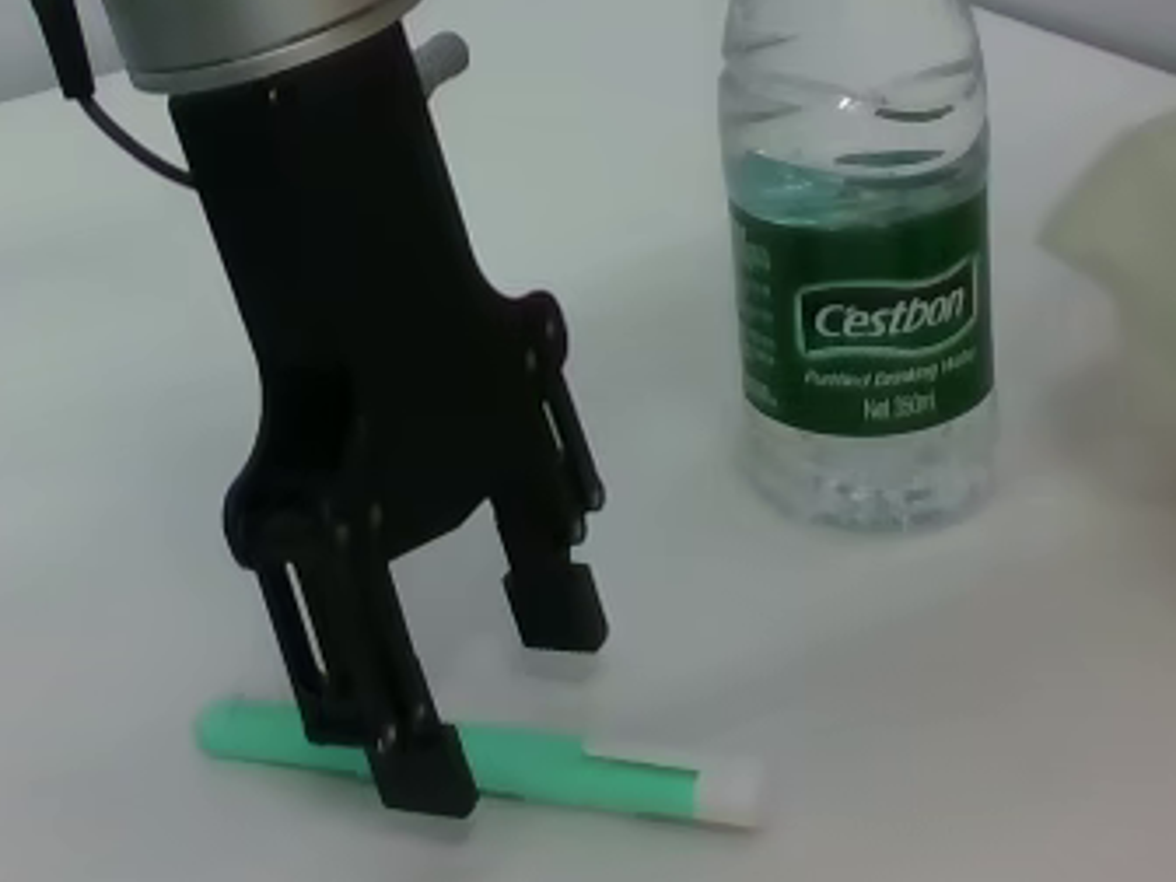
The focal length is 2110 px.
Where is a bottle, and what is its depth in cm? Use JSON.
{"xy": [852, 43], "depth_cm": 46.0}
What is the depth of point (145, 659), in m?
0.505
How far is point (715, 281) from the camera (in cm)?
65.2
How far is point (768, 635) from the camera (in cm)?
47.9
